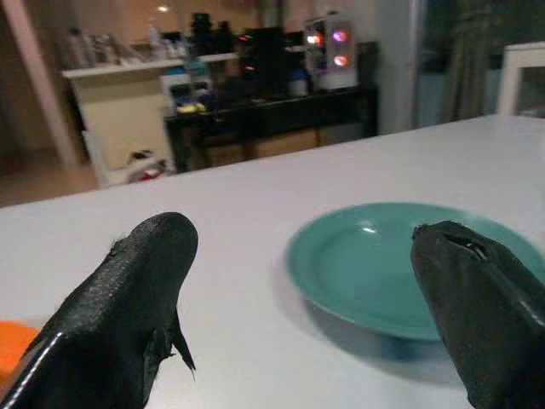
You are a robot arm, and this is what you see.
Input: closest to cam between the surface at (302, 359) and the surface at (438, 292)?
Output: The surface at (438, 292)
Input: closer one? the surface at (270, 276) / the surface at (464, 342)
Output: The surface at (464, 342)
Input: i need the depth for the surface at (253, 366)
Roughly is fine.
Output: 10 inches
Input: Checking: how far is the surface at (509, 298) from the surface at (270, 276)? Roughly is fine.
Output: 12 inches
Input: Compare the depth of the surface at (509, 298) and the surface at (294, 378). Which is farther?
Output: The surface at (294, 378)
